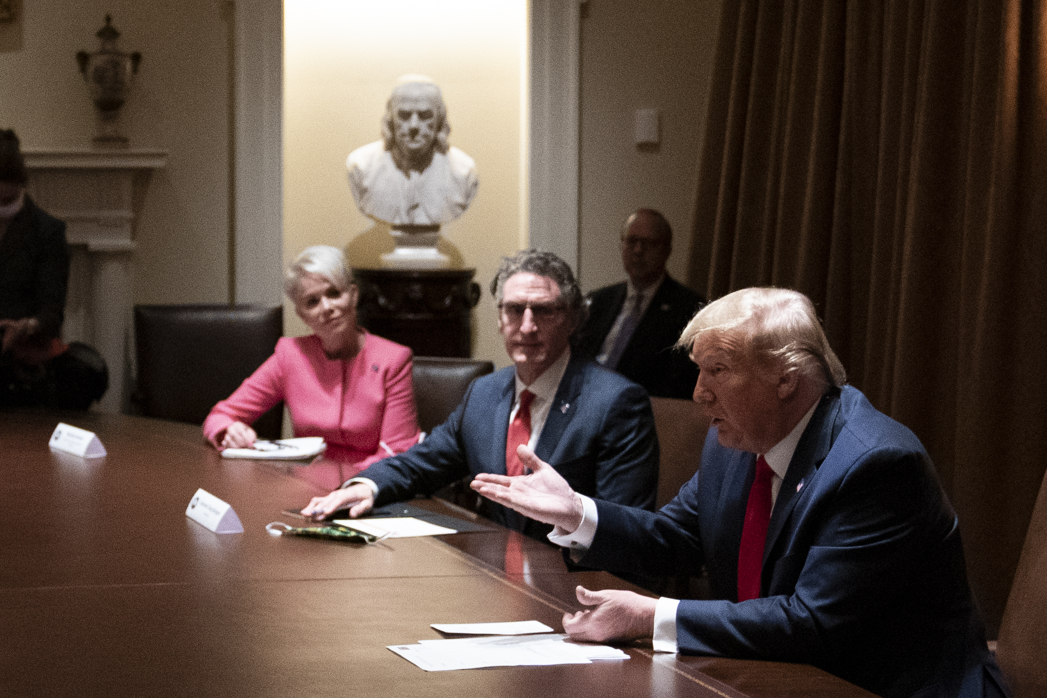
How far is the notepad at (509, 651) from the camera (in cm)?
458.6
